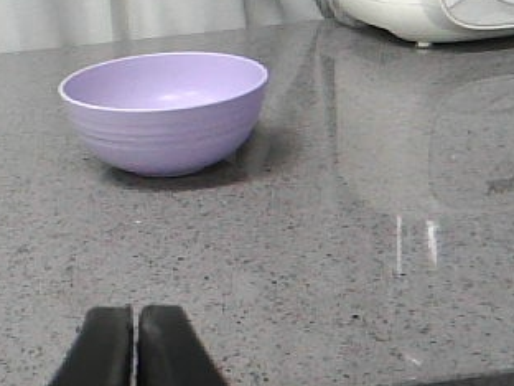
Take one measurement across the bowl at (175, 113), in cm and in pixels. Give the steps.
Actual size ≈ 11.7 cm
Edge pixels: (68, 113), (259, 113)
Apparent size = 259 − 68 = 191 px
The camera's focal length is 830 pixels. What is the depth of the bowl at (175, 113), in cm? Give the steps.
Distance from the camera = focal length × actual size / apparent size = 830 × 11.7 / 191 = 50.8 cm
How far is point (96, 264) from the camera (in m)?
0.428
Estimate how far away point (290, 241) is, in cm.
43.6
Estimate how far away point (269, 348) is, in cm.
34.7
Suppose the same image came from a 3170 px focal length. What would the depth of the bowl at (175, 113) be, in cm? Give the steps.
Distance from the camera = focal length × actual size / apparent size = 3170 × 11.7 / 191 = 194.2 cm
